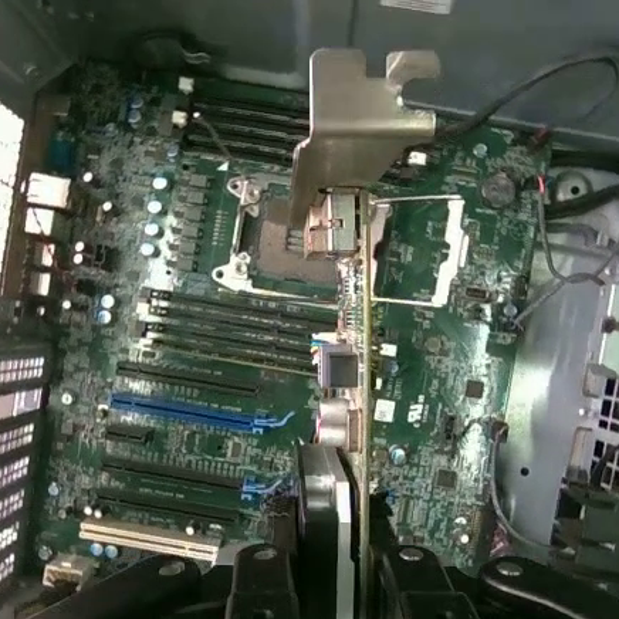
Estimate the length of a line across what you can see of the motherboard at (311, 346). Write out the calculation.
Actual size ≈ 28.7 cm
Edge pixels: (55, 310), (510, 374)
Size in the image = √((510 - 55)² + (374 - 310)²) = 459 px
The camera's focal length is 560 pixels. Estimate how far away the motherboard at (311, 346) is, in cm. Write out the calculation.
Distance = focal length · actual size / size in the image = 560 · 28.7 / 459 = 35.0 cm
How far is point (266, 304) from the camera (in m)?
0.348
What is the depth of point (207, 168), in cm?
34.7
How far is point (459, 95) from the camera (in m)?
0.319
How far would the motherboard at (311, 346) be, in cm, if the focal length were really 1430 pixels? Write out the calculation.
Distance = focal length · actual size / size in the image = 1430 · 28.7 / 459 = 89.4 cm
